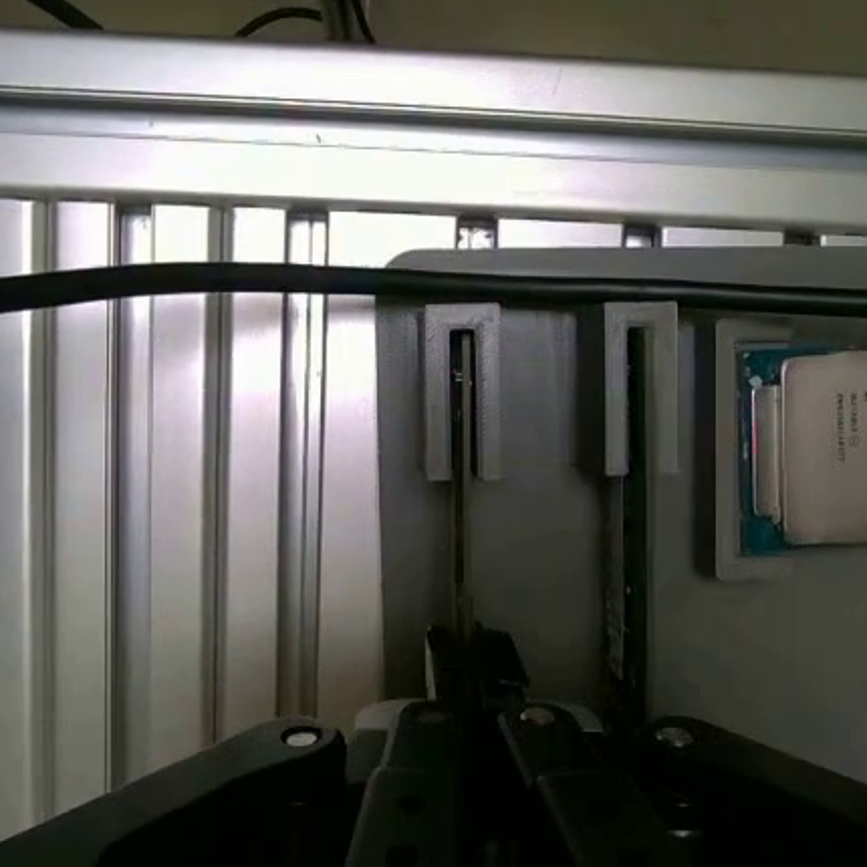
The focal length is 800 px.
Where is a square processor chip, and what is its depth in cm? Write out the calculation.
Pixel: (855, 440)
Edges: (852, 349), (859, 542)
Size in pixels = √((859 - 852)² + (542 - 349)²) = 193 px
Actual size ≈ 4.2 cm
Distance = focal length · actual size / size in pixels = 800 · 4.2 / 193 = 17.4 cm
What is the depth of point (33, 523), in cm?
18.4
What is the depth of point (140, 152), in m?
0.180
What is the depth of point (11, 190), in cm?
17.8
